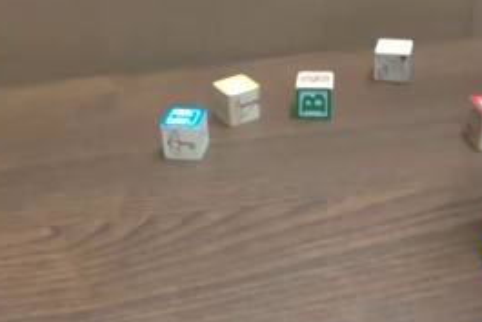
Input: check: width of the pale cube at (184, 124) < 2 inches?
Options: No | Yes
Output: Yes
Input: Could you estimate how far the pale cube at (184, 124) is from the camera?
Options: 37 inches | 18 inches
Output: 18 inches
